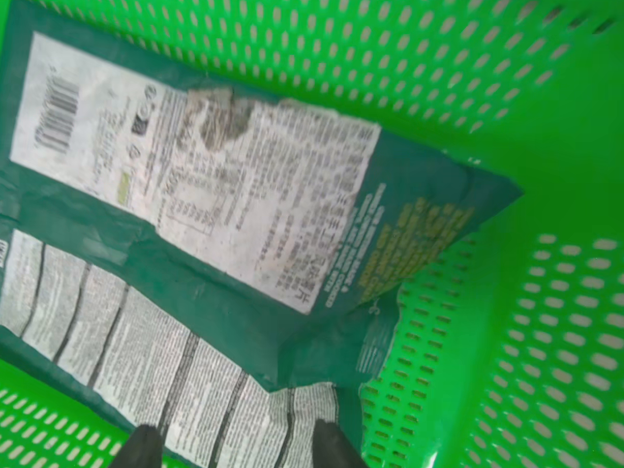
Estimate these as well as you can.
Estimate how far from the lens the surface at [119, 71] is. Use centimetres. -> About 15.4 cm from the camera.
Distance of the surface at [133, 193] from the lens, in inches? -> The depth is 6.2 in.
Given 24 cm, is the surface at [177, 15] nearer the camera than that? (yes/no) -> Yes.
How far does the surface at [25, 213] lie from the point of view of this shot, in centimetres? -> Roughly 16.2 cm.
